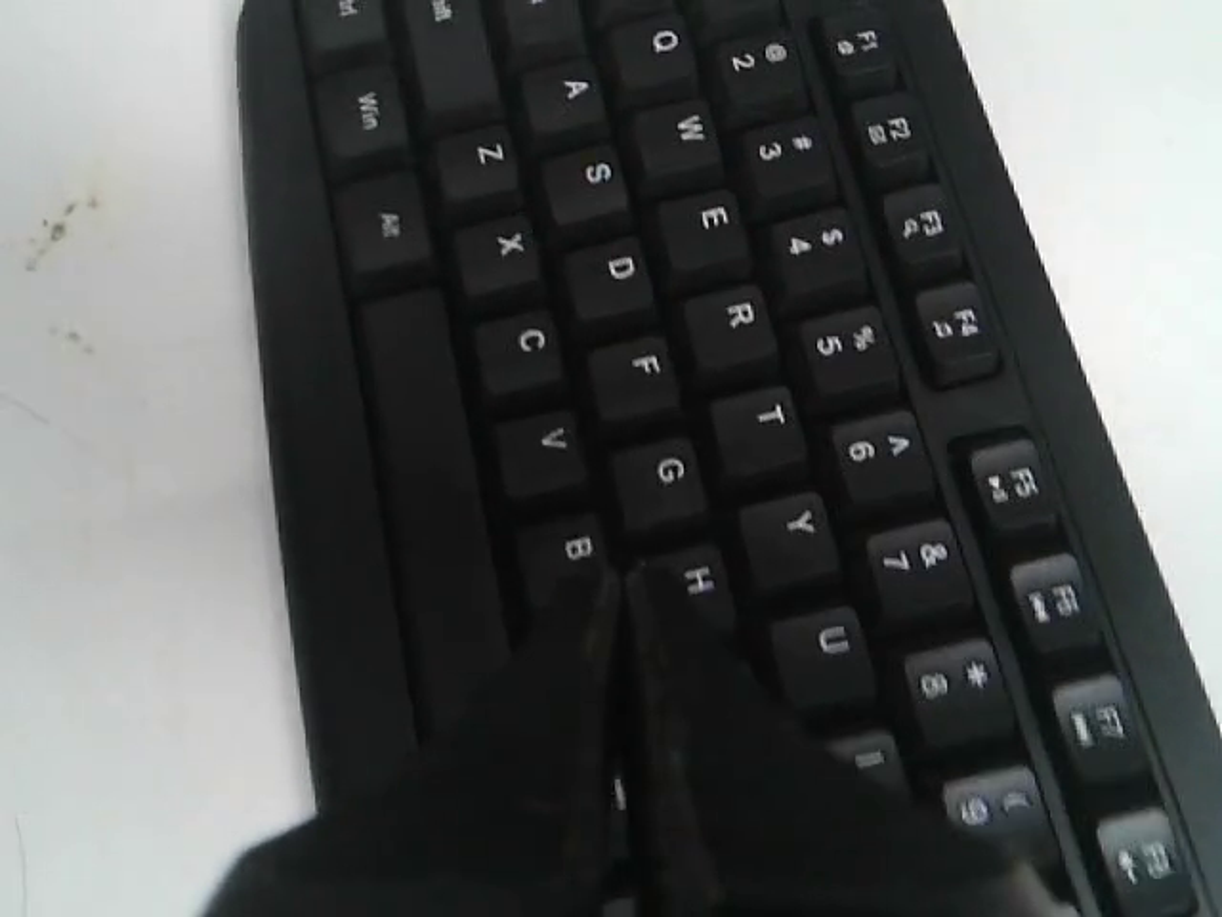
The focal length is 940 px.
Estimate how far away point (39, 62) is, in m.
0.212
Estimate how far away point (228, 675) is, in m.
0.177
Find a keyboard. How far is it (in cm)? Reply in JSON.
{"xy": [631, 287], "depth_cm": 17.1}
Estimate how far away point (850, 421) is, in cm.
16.2
